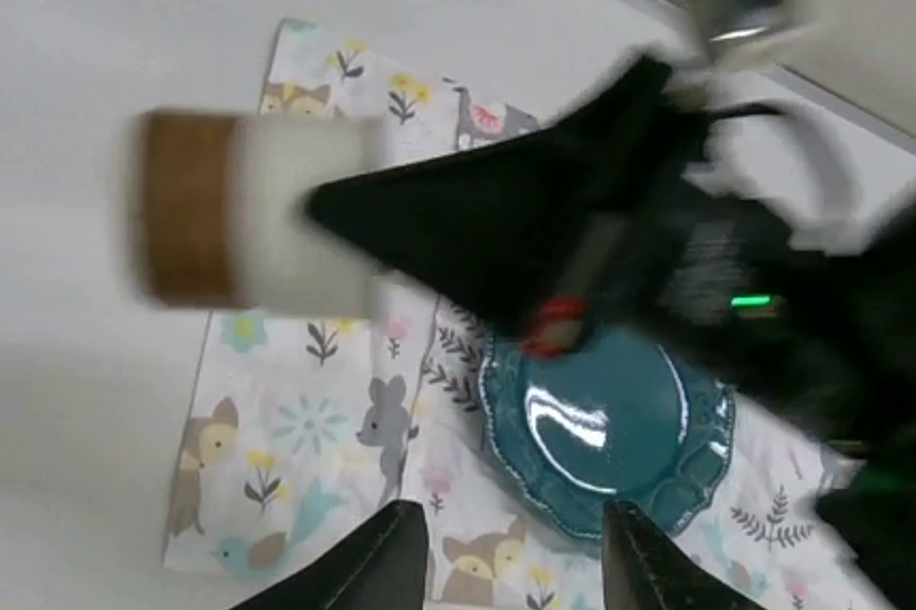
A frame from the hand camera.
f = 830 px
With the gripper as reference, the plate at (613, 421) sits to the right.
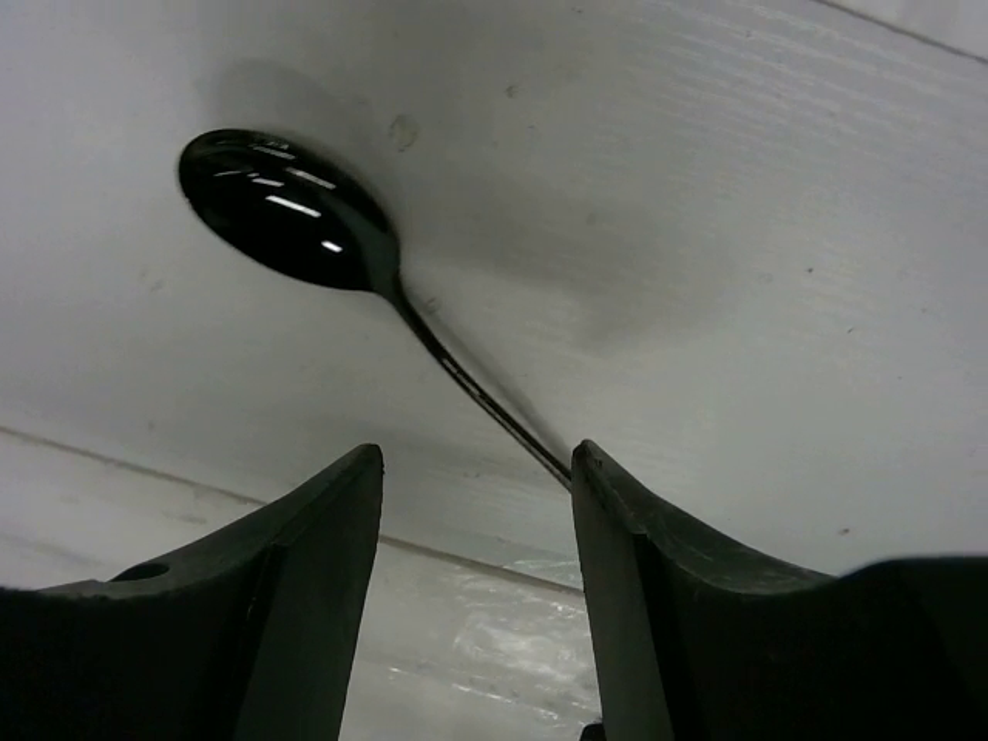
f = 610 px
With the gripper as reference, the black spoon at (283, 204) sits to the left.
